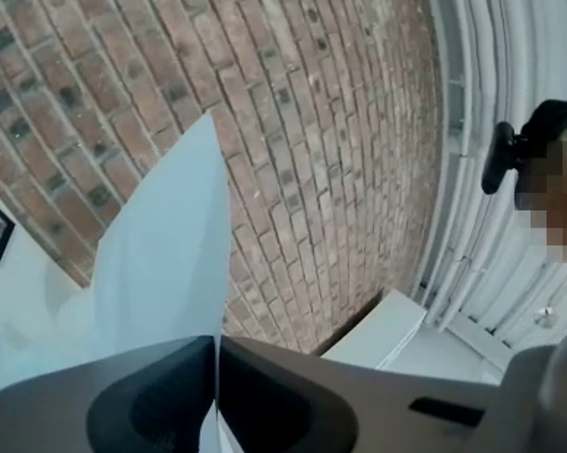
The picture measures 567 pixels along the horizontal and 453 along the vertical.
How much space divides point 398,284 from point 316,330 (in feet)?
3.363

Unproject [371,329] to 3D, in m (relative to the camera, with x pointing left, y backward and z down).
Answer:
(-0.590, -1.382, 0.642)

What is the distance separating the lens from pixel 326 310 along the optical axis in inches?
45.94

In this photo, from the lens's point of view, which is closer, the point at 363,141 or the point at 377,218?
the point at 363,141

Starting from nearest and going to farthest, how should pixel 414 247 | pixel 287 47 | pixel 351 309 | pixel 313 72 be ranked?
pixel 287 47 < pixel 313 72 < pixel 351 309 < pixel 414 247

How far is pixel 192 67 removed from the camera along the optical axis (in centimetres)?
36.2

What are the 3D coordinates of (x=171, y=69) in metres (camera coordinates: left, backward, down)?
(0.195, -0.338, -0.311)

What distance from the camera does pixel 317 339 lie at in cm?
130.6

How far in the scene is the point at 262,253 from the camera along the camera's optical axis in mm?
685

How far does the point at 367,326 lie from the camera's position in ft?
4.616

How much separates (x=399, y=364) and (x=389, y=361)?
53.8cm

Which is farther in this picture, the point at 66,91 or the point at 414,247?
the point at 414,247

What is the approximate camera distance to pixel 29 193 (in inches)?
9.30

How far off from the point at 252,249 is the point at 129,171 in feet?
1.312

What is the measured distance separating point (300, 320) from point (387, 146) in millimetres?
855

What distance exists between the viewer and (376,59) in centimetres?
69.2

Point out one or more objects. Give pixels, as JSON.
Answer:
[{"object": "sheet", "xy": [162, 254]}]

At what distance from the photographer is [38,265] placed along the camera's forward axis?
24.2cm
